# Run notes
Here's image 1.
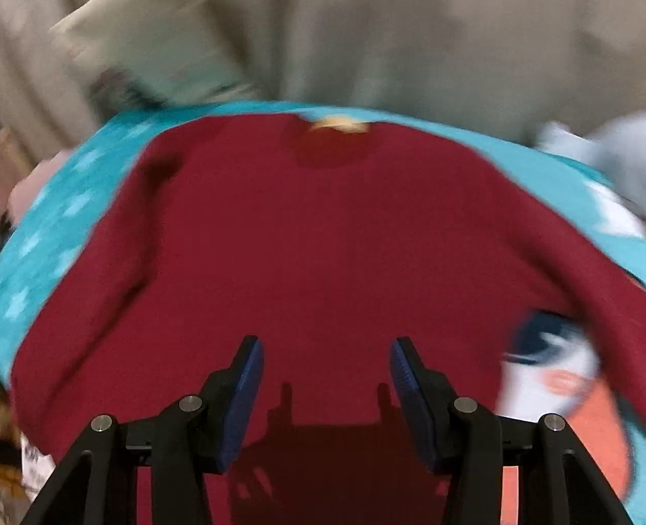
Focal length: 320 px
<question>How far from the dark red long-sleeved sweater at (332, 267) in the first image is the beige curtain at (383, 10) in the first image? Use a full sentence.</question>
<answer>The segment joining the beige curtain at (383, 10) in the first image and the dark red long-sleeved sweater at (332, 267) in the first image has a length of 12.3 inches.</answer>
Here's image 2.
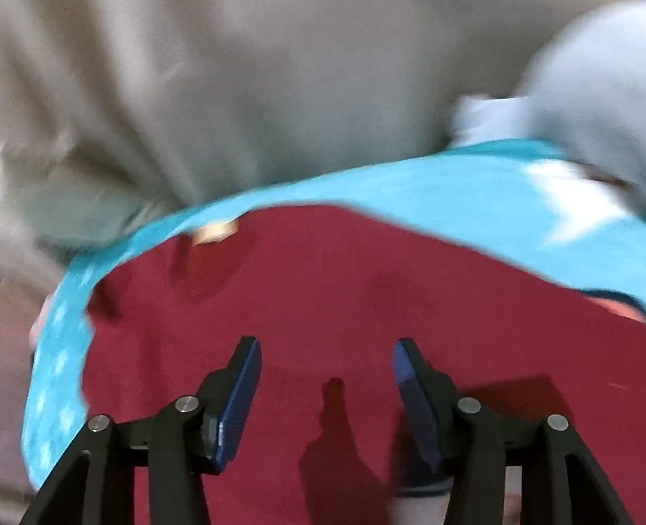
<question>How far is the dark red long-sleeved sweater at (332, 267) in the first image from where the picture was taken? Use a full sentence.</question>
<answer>The dark red long-sleeved sweater at (332, 267) in the first image appears at a camera distance of 9.3 inches.</answer>
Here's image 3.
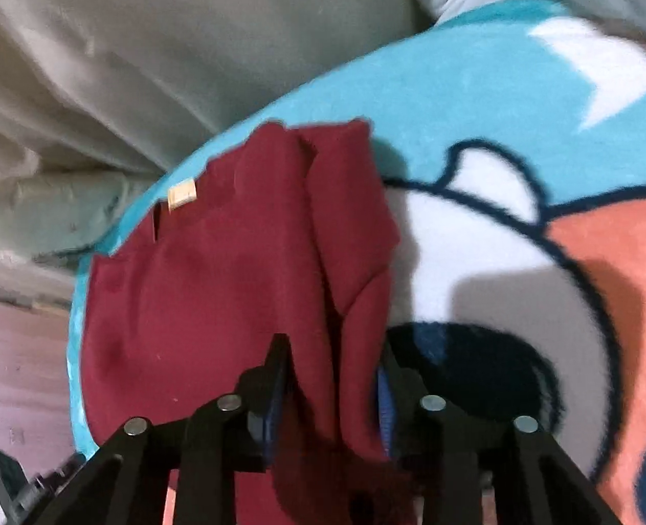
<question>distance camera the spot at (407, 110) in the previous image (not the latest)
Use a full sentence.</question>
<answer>Looking through the camera, the spot at (407, 110) in the previous image (not the latest) is about 11.6 inches away.</answer>
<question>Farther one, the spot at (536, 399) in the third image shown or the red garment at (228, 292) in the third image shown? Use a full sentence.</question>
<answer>In terms of distance to the camera, between the spot at (536, 399) in the third image shown and the red garment at (228, 292) in the third image shown the larger belongs to the red garment at (228, 292) in the third image shown.</answer>
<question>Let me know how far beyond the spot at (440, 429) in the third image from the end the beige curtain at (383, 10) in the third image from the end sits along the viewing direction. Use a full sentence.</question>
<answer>Depth-wise, the beige curtain at (383, 10) in the third image from the end exceeds the spot at (440, 429) in the third image from the end by 8.3 inches.</answer>
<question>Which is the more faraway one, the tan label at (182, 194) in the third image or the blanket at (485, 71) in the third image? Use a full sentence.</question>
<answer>For the tan label at (182, 194) in the third image versus the blanket at (485, 71) in the third image, the deeper object is the tan label.</answer>
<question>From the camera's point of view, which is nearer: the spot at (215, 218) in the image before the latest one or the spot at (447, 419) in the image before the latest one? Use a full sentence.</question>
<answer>Comparing the spot at (215, 218) in the image before the latest one and the spot at (447, 419) in the image before the latest one, the smaller distance from the camera belongs to the spot at (447, 419) in the image before the latest one.</answer>
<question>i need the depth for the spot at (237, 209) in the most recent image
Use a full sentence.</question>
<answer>Relative to the camera, the spot at (237, 209) in the most recent image sits at a depth of 7.0 inches.</answer>
